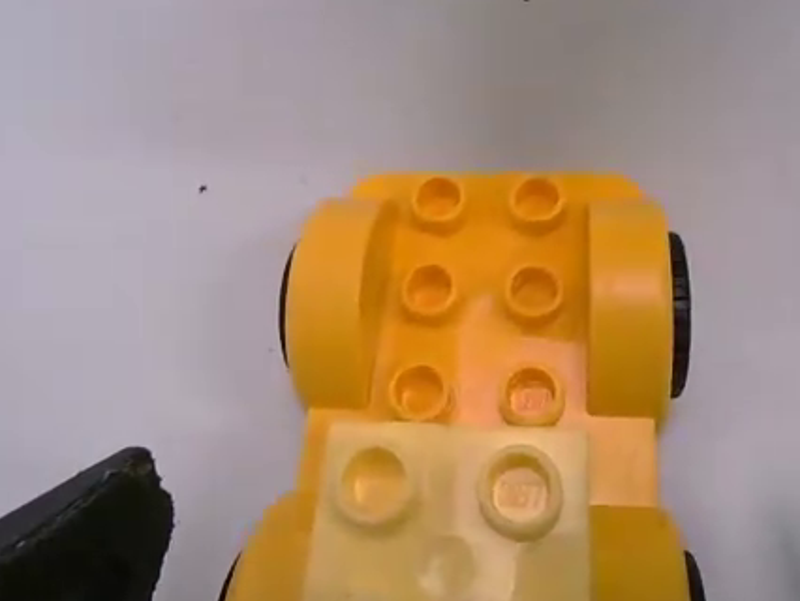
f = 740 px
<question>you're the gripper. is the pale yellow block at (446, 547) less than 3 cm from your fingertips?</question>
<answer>yes</answer>
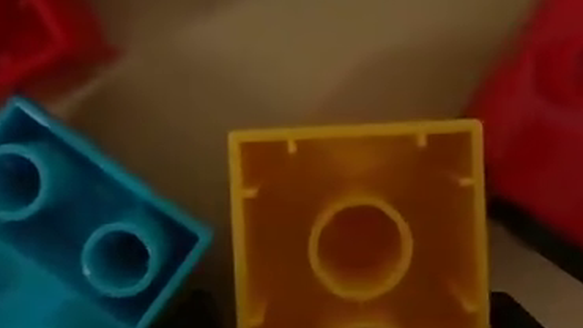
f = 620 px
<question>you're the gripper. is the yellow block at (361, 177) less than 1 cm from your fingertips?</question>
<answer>no</answer>
